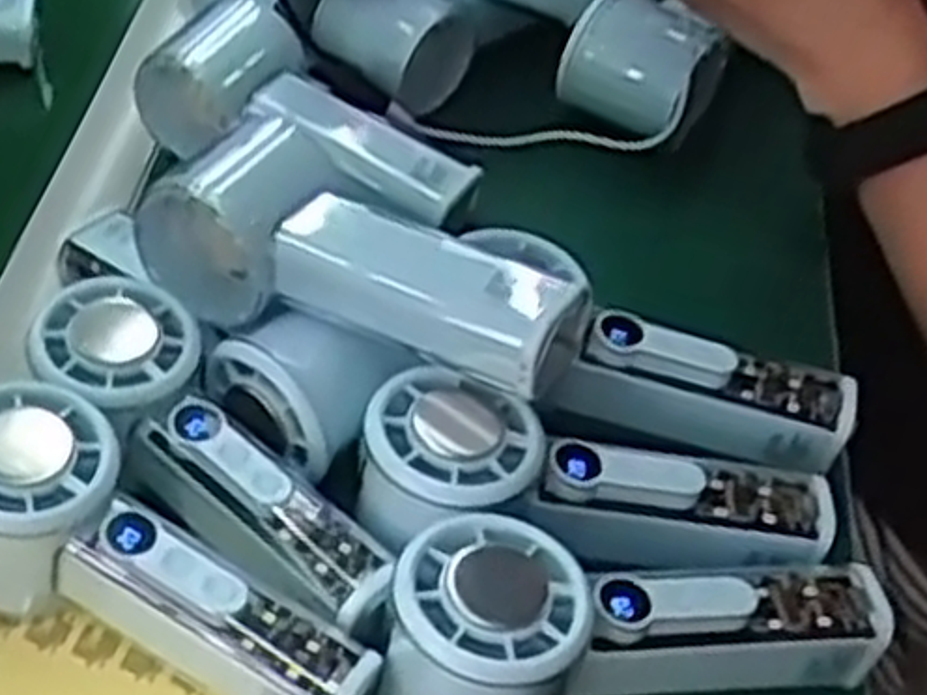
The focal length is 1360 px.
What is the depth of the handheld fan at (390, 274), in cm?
46.7
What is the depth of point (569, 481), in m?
0.43
